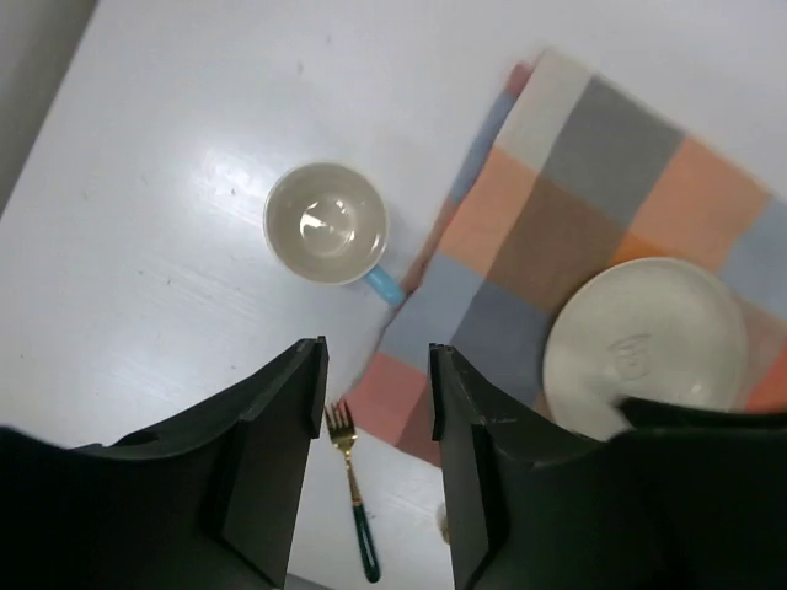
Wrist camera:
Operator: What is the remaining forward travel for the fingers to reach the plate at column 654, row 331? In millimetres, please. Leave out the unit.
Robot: 187
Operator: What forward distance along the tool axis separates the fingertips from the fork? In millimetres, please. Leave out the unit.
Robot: 105
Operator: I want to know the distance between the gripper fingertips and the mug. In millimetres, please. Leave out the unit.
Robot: 273
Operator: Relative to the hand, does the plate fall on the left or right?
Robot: right
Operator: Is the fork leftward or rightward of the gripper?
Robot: left
